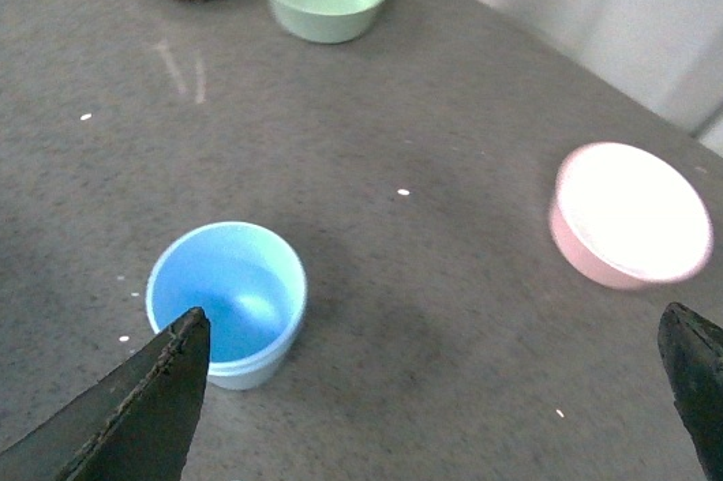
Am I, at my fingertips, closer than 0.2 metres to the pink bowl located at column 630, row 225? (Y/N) N
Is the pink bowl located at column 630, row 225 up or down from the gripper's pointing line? down
